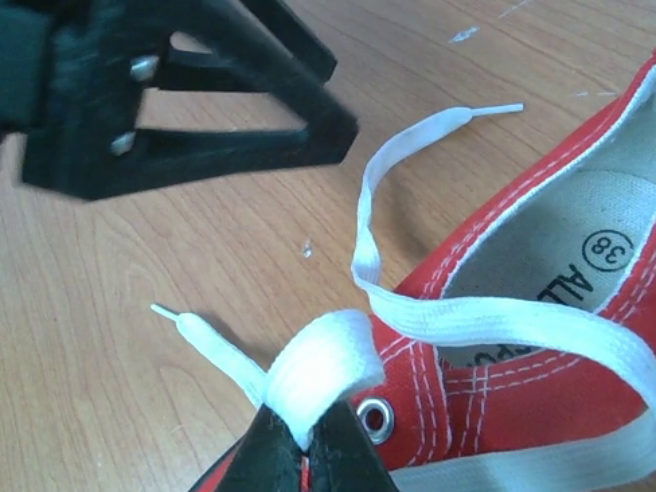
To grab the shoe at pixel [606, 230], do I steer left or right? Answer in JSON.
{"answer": "right"}
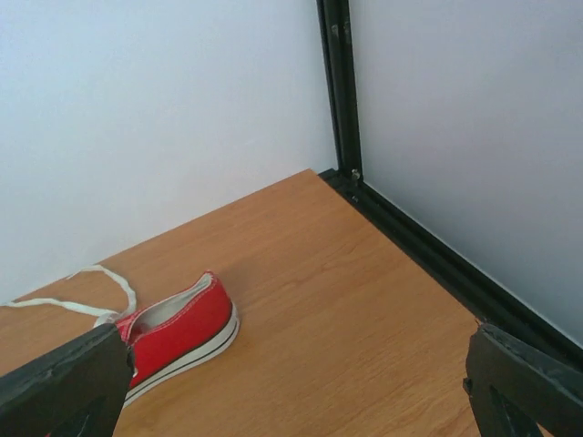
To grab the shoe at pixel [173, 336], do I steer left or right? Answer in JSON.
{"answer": "left"}
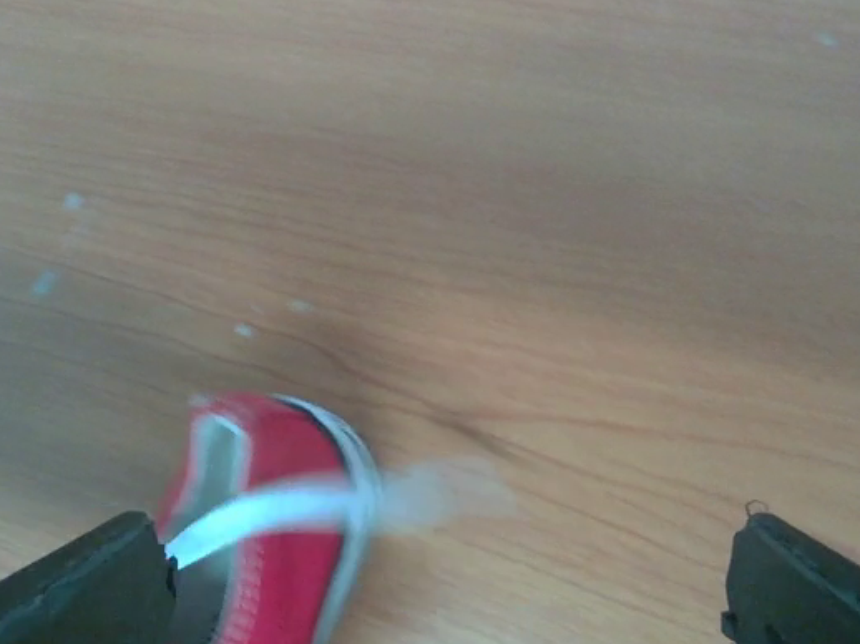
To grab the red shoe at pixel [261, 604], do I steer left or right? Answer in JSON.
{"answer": "left"}
